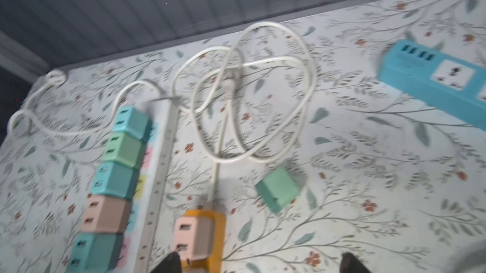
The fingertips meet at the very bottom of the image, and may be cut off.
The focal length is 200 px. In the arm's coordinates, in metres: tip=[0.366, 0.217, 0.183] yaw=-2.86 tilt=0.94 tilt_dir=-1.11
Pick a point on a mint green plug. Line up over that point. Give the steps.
Mint green plug: pixel (278, 189)
Where the gripper would land: (297, 259)
Gap right in the picture ≈ -0.016 m
Gap up in the picture ≈ 0.075 m
Picture right, in the arm's axes = (cos(yaw), sin(yaw)) = (cos(-2.86), sin(-2.86)) = (-0.961, -0.278)
Picture up, in the arm's axes = (-sin(yaw), cos(yaw)) = (0.278, -0.961)
Move = gap right × picture right + gap up × picture up = -0.016 × (-0.961, -0.278) + 0.075 × (0.278, -0.961) = (0.036, -0.068) m
Target = tip + move = (0.366, 0.217) + (0.036, -0.068) = (0.402, 0.149) m
Distance to move = √(0.036² + (-0.068)²) = 0.077 m
Lined up before the move (within 0.02 m)? 0.077 ≥ 0.02, so no
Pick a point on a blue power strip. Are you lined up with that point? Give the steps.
Blue power strip: pixel (477, 95)
Where the gripper would land: (297, 259)
Gap right in the picture ≈ 0.228 m
Gap up in the picture ≈ 0.164 m
Picture right, in the arm's axes = (cos(yaw), sin(yaw)) = (cos(-2.86), sin(-2.86)) = (-0.961, -0.278)
Picture up, in the arm's axes = (-sin(yaw), cos(yaw)) = (0.278, -0.961)
Move = gap right × picture right + gap up × picture up = 0.228 × (-0.961, -0.278) + 0.164 × (0.278, -0.961) = (-0.174, -0.221) m
Target = tip + move = (0.366, 0.217) + (-0.174, -0.221) = (0.192, -0.004) m
Distance to move = √((-0.174)² + (-0.221)²) = 0.281 m
Lined up (within 0.02 m)? 0.281 ≥ 0.02, so no
